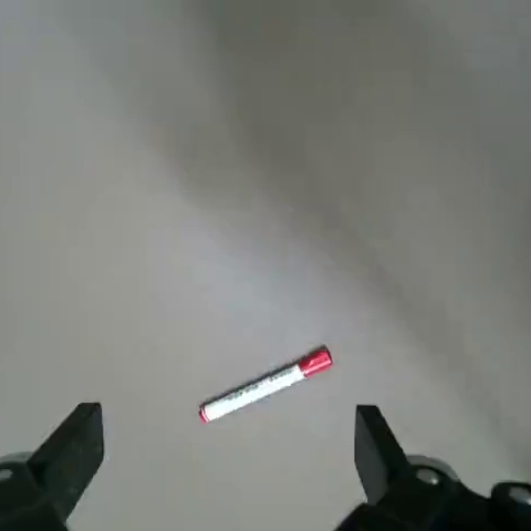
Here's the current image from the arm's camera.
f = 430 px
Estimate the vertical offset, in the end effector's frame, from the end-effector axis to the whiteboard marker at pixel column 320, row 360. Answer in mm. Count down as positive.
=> 68
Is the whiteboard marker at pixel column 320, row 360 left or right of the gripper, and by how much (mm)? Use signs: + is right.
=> 68
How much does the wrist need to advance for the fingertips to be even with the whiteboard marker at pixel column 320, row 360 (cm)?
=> 25.5
